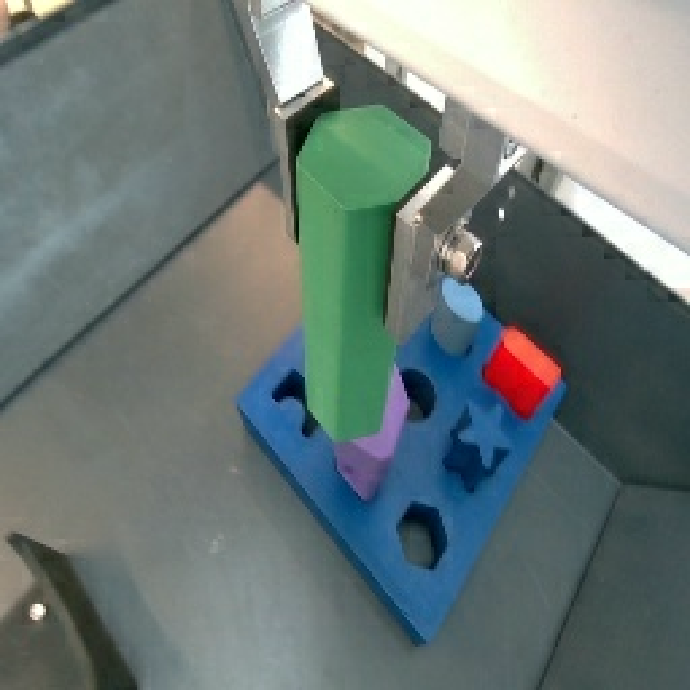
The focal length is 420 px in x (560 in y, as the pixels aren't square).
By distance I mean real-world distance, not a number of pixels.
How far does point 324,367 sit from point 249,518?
28.4 centimetres

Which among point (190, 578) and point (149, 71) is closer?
point (190, 578)

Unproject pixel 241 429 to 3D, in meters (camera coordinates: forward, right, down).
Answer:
(0.439, -0.100, 0.067)

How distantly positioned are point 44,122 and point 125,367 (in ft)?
0.701

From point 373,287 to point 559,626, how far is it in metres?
0.371

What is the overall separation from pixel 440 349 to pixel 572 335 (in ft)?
0.408

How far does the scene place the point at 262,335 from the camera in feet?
1.582

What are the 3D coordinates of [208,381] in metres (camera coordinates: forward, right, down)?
(0.459, -0.140, 0.030)

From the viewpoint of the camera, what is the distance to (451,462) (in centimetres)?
36.6

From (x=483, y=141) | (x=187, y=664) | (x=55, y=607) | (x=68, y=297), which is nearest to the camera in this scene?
(x=483, y=141)

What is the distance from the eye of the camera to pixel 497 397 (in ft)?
1.324

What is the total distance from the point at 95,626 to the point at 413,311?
36.6 cm

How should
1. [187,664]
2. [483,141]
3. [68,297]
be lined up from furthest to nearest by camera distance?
1. [68,297]
2. [187,664]
3. [483,141]

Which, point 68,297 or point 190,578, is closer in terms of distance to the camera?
point 190,578

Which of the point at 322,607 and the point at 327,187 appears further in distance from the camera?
the point at 322,607

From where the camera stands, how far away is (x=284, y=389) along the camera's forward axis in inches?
16.43

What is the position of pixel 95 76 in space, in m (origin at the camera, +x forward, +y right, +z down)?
(0.468, -0.271, -0.226)

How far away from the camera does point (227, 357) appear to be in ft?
1.543

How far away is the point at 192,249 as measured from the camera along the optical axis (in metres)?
0.527

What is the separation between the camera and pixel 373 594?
1.252ft

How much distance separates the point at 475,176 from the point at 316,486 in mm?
295

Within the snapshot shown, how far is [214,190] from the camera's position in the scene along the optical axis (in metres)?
0.543

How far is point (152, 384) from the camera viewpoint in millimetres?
456
